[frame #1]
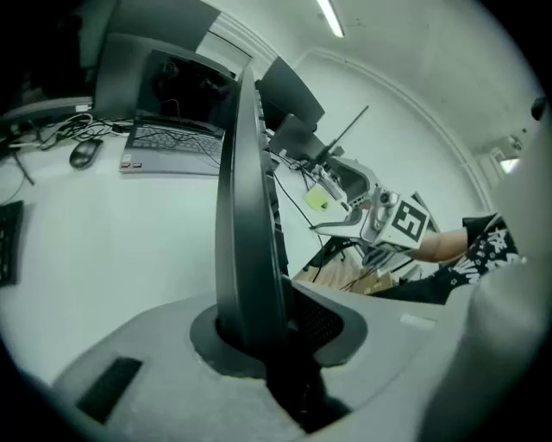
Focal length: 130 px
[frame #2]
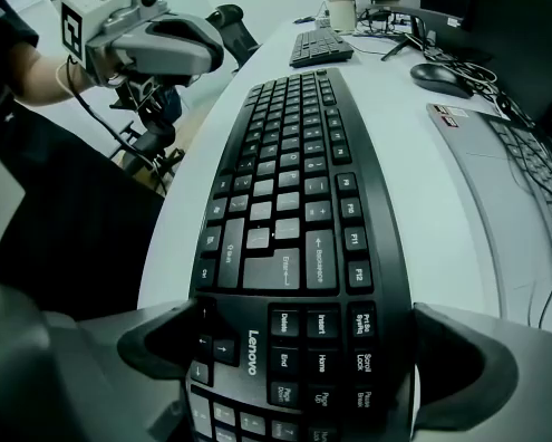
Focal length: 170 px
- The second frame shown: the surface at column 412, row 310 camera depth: 7 centimetres
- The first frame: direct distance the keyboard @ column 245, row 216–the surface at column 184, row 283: 16 centimetres
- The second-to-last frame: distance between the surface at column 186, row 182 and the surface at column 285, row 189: 38 centimetres
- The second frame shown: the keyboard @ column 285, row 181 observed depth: 12 centimetres
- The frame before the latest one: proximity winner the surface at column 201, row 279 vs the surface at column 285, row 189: The surface at column 201, row 279
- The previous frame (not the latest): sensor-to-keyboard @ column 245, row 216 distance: 7 centimetres
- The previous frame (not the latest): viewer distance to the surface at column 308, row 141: 83 centimetres
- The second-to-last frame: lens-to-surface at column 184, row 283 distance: 15 centimetres
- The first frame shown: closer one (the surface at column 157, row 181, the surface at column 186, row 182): The surface at column 157, row 181
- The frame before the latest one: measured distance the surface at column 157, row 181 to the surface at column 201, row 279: 21 centimetres
